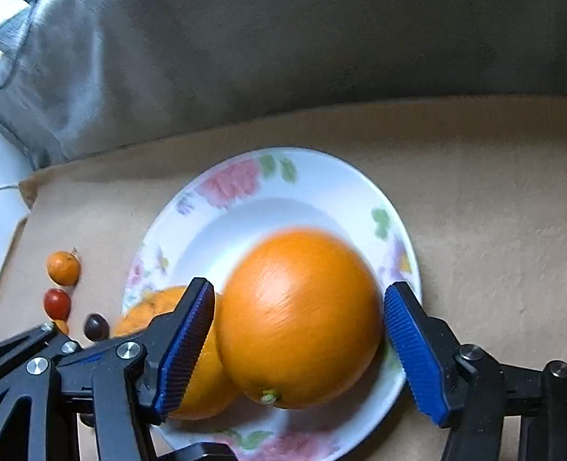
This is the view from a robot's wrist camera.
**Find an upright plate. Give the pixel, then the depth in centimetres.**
Not in the image.

**What's the range from the camera to the flowered white plate at (347, 174) (centimetres)? Just the number.**
16.1

**Where in the image can you see a speckled orange?**
(209, 387)

